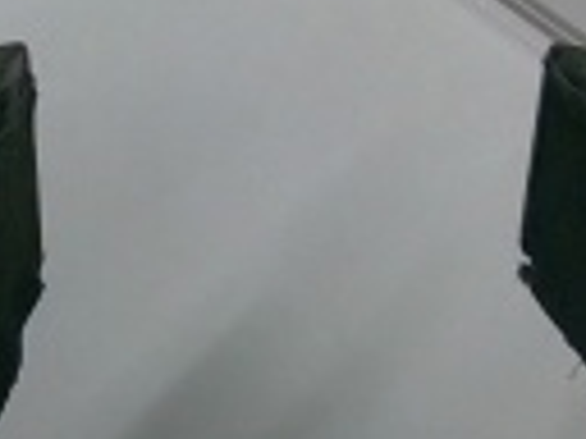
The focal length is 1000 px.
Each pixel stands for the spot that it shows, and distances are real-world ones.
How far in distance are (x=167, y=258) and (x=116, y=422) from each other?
0.026m

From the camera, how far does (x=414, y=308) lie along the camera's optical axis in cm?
14.9

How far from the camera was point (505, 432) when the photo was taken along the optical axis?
5.59 inches

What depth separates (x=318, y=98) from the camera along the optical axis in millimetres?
166

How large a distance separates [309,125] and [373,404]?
47 mm

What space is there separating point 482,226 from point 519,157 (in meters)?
0.016

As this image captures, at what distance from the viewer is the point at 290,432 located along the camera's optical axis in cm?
13.5

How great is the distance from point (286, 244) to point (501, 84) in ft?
0.174

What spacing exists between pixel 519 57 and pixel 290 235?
0.195ft

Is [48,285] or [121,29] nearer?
[48,285]

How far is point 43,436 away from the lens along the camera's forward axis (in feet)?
0.418

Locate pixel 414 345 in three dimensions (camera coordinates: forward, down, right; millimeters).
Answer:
(146, 18, 17)

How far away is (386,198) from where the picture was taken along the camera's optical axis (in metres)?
0.158

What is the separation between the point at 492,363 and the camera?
0.482 ft

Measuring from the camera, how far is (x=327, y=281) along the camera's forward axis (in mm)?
148

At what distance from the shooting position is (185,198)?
0.150 m

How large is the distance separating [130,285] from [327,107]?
0.153ft

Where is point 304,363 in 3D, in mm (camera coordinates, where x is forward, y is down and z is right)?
(141, 20, 1)

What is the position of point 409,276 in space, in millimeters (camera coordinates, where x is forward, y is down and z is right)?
(152, 8, 17)
